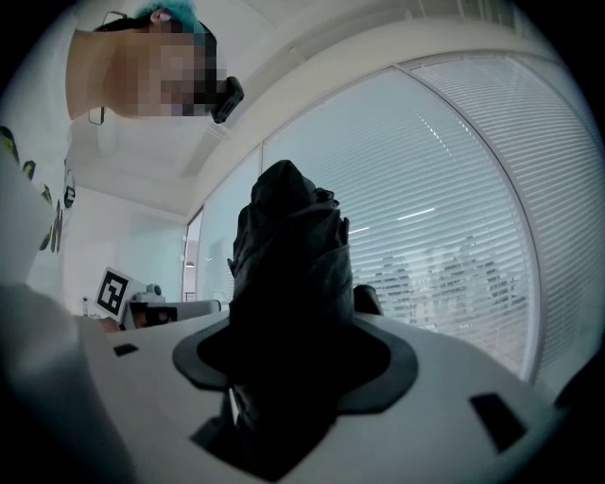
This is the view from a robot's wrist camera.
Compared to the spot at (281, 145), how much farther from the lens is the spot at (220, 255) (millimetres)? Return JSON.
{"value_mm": 189}

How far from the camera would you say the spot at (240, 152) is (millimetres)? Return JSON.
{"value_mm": 1276}

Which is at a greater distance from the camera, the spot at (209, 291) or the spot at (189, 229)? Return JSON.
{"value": "spot at (189, 229)"}

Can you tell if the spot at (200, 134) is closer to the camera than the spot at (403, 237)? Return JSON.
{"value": false}

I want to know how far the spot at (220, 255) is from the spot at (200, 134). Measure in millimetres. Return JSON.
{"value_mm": 1958}

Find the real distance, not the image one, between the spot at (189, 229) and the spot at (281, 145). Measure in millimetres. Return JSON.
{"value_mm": 2213}

